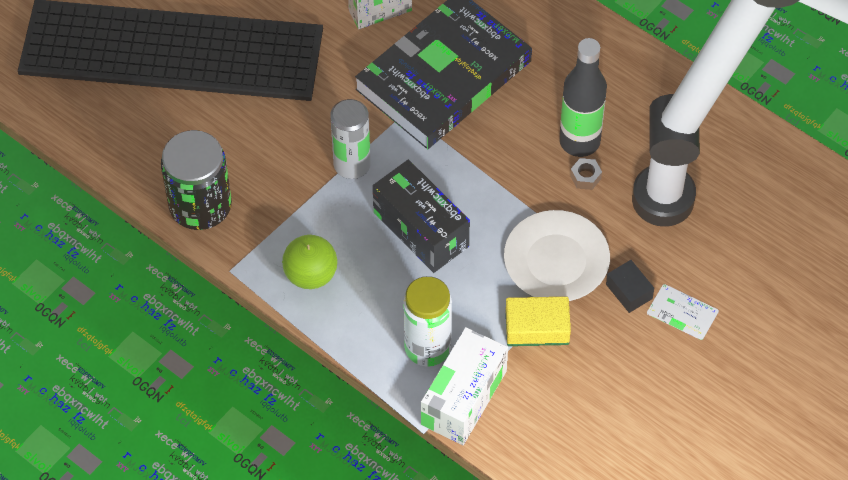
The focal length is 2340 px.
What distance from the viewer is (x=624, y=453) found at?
3126 mm

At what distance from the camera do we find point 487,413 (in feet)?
10.356

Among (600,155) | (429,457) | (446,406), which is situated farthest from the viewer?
(429,457)

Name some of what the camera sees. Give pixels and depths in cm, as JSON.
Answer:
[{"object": "card", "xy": [682, 312], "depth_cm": 323.3}, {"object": "book", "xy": [443, 70], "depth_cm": 339.6}]

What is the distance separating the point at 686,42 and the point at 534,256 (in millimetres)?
1230

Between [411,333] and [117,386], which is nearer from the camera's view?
[411,333]

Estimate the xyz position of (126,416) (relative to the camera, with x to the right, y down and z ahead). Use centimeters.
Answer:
(-50.8, 30.2, 400.0)

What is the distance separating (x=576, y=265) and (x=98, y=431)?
1.092 meters

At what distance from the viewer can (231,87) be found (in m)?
3.408

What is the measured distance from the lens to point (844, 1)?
2.869m

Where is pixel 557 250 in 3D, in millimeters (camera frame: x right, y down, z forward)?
(187, 15, 3278)

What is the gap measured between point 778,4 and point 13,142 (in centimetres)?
186.2

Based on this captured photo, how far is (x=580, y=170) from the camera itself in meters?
3.345

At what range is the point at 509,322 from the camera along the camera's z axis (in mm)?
3179

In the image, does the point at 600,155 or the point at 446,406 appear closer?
the point at 446,406

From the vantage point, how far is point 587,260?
10.724ft

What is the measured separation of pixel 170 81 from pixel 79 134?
15.3 centimetres

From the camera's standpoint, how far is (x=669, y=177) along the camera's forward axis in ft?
10.568
